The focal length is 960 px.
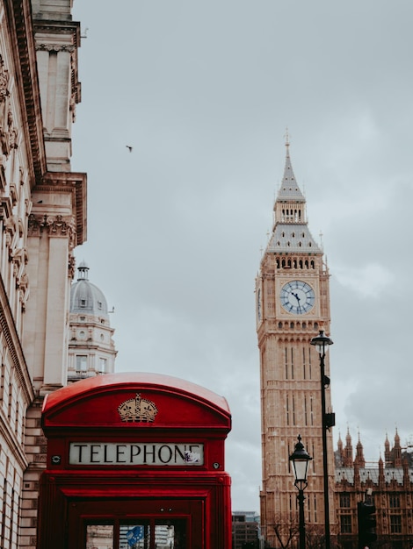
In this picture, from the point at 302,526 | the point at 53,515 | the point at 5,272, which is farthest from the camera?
the point at 5,272

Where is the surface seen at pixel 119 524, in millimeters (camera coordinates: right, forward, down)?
(-753, 8352, 2183)

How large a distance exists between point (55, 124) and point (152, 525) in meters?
25.1

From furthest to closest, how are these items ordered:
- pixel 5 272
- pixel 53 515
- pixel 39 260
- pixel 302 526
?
pixel 39 260, pixel 5 272, pixel 302 526, pixel 53 515

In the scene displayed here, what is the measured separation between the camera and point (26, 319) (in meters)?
29.3

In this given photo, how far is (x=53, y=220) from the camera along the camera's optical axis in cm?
3023

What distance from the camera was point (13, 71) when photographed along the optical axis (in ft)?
72.1

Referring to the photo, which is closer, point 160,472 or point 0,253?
point 160,472

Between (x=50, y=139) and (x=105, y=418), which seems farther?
(x=50, y=139)

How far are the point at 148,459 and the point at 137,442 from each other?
7.3 inches

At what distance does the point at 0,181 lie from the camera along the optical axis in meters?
19.9

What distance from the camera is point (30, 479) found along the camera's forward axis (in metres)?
28.1

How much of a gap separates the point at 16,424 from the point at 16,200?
5835 millimetres

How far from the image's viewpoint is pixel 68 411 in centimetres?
875

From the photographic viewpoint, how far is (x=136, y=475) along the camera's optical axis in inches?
335

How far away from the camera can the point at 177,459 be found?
8.70 metres

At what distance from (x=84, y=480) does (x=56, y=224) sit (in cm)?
2238

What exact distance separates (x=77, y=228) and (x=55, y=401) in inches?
1015

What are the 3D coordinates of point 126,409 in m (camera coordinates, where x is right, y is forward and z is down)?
(-0.73, 8.76, 1.23)

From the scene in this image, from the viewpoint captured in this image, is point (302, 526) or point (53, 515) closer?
point (53, 515)

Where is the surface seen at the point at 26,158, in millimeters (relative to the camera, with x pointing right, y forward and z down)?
(-5053, 26984, -3274)

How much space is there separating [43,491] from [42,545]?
47 cm

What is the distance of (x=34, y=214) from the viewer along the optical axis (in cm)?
3014
